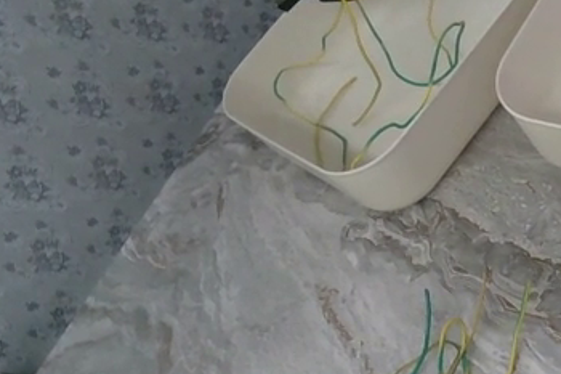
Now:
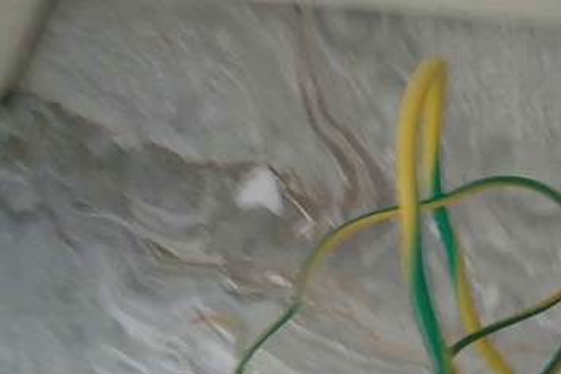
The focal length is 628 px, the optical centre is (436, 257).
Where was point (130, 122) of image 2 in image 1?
[500, 228]
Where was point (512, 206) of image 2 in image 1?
out of view
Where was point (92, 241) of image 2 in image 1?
[462, 289]
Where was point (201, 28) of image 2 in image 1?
[555, 185]
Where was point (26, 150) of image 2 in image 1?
[428, 231]
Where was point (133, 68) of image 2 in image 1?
[507, 199]
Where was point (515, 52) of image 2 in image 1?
out of view
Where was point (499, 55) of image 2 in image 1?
out of view
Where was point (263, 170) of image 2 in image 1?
out of view
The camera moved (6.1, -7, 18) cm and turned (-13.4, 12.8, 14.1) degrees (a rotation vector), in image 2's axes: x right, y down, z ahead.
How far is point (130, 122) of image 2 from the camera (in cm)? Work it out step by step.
Match in image 1: (500, 228)
Lens distortion: small
Corrected for the turn = (500, 228) rotated by (13.4, -12.8, -14.1) degrees = (331, 79)
Parallax in x = 331 - 130 = 201 px
Pixels from centre = 331 - 436 = -105 px
Depth = (focal length * move right - pixels from centre * move ahead) / parallax = (628 * 6.1 - (-105) * 18) / 201 = (3830.8 - (-1890)) / 201 = 5720.8 / 201 = 28.5 cm
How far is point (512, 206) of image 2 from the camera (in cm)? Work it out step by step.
Match in image 1: out of view, so can't triangulate
Depth by eye: about 21.7 cm
